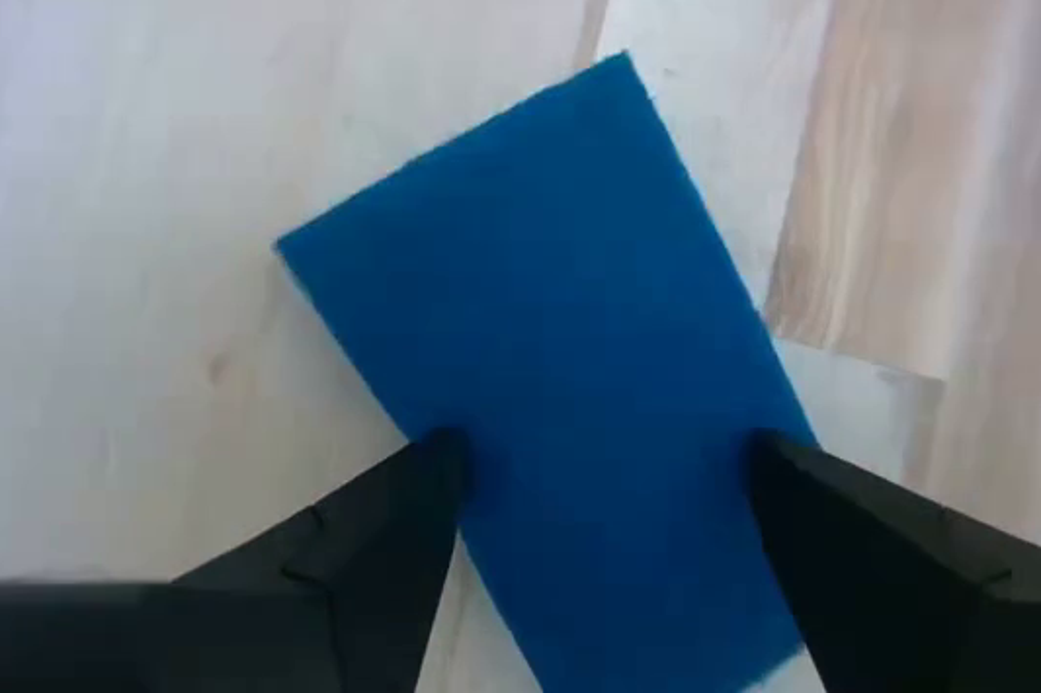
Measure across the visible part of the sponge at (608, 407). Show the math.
Physical size ≈ 5.2 cm
Edge pixels: (472, 481), (764, 324)
Size in pixels = √((764 - 472)² + (481 - 324)²) = 332 px
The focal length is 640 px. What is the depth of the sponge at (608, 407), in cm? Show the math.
Depth = focal length · physical size / size in pixels = 640 · 5.2 / 332 = 10.0 cm
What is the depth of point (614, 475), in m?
0.100
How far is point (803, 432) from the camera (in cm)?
10.3
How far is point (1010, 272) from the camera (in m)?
0.104
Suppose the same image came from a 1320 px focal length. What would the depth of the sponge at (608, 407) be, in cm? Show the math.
Depth = focal length · physical size / size in pixels = 1320 · 5.2 / 332 = 20.7 cm
